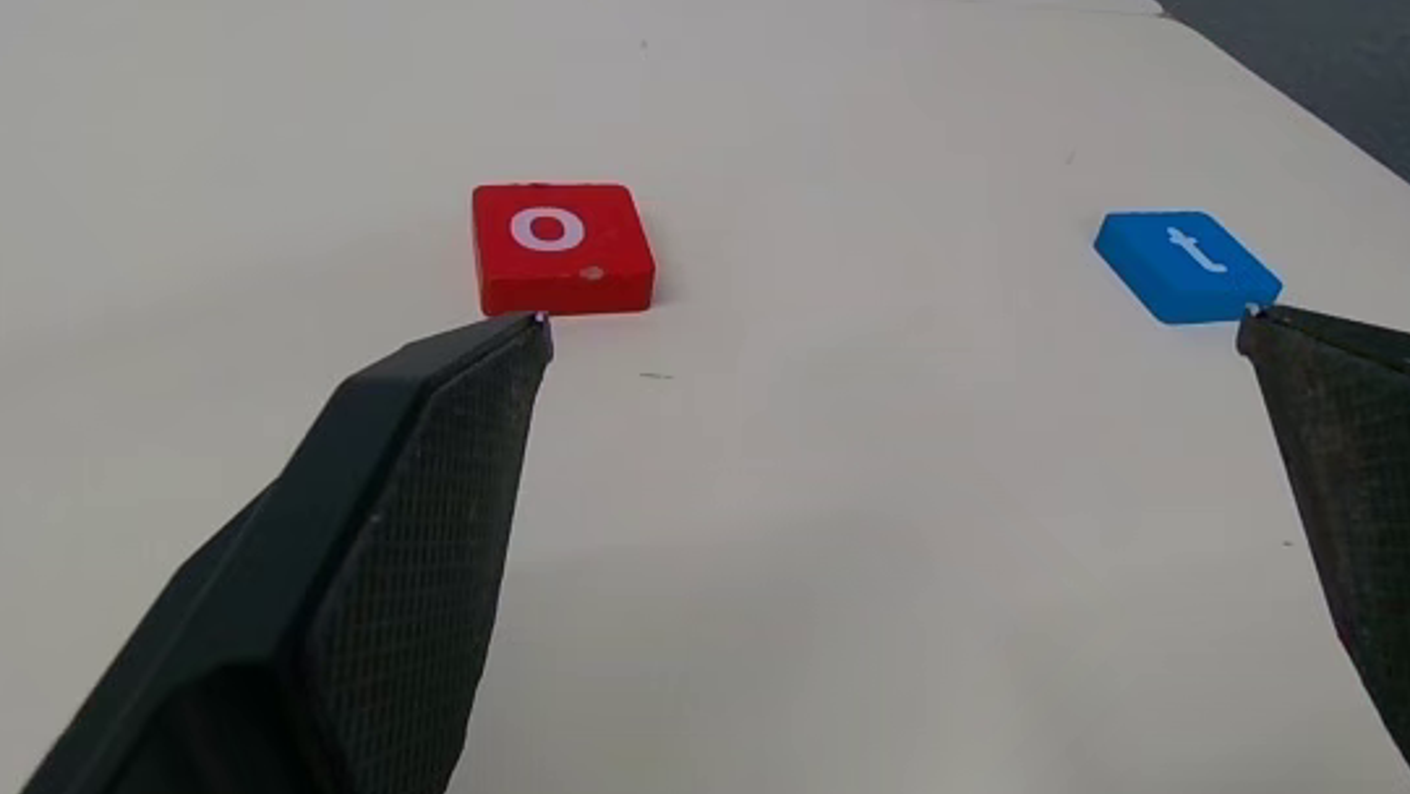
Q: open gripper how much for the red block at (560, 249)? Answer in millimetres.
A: 34 millimetres
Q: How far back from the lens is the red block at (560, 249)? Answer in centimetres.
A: 20.4 centimetres
